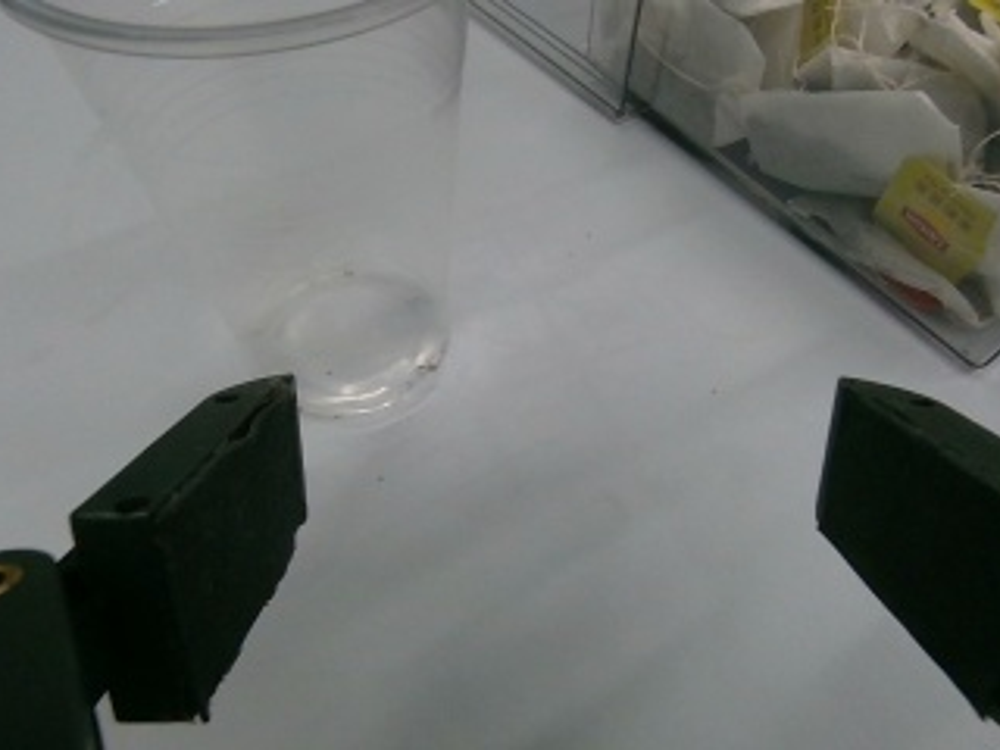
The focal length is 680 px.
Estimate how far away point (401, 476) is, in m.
0.15
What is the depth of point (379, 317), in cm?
13.4
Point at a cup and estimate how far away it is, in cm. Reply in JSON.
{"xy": [273, 101], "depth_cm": 8.5}
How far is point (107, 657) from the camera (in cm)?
6.5
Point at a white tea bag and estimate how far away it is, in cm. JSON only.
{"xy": [835, 139], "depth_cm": 17.0}
